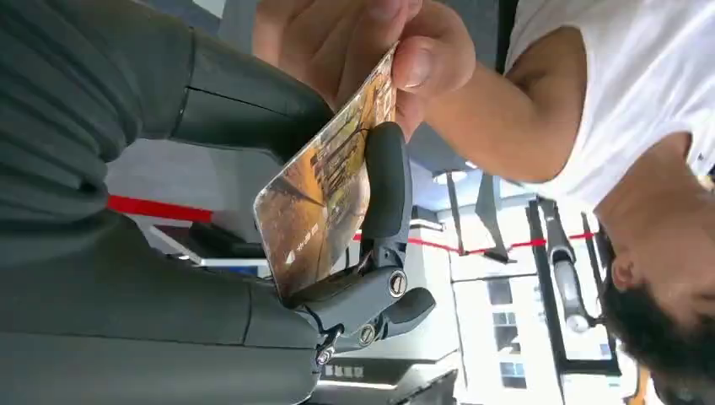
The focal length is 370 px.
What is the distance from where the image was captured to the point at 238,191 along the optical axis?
1.117 meters

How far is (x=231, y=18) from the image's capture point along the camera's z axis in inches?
49.13
